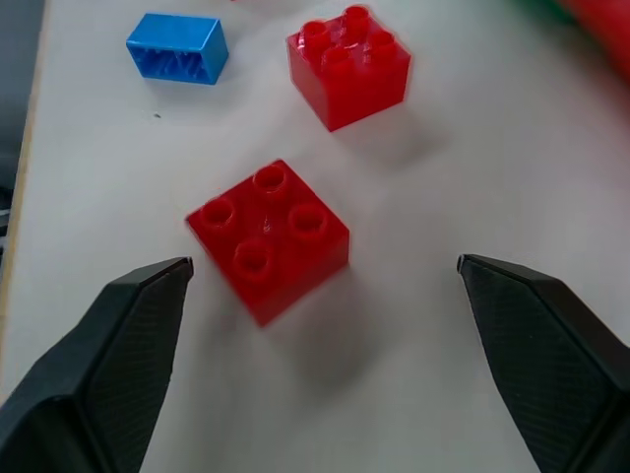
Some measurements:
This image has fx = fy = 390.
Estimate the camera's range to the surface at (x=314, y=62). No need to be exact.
0.13 m or so.
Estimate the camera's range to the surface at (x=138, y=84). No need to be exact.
0.17 m or so.
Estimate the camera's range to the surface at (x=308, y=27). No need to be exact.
0.14 m or so.
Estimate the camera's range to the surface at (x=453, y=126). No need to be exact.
0.14 m or so.
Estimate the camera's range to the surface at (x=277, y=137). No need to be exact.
0.15 m or so.
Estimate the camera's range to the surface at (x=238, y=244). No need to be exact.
0.10 m or so.
